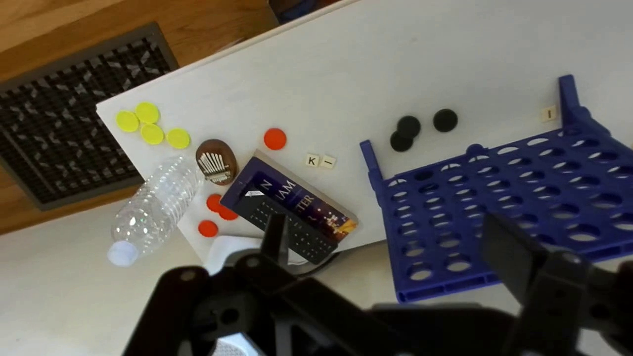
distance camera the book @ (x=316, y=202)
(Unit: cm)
Approximately 54.8 centimetres.
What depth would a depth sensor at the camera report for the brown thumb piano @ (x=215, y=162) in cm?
Approximately 52.5 centimetres.
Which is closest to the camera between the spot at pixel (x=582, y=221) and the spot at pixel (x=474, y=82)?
The spot at pixel (x=582, y=221).
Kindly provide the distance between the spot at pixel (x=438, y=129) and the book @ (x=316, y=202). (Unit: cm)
Approximately 20.4 centimetres.
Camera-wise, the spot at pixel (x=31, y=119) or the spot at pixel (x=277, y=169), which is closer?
The spot at pixel (x=277, y=169).
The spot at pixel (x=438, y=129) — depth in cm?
Approximately 50.0 centimetres.
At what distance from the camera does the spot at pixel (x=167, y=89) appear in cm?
Approximately 49.7 centimetres.
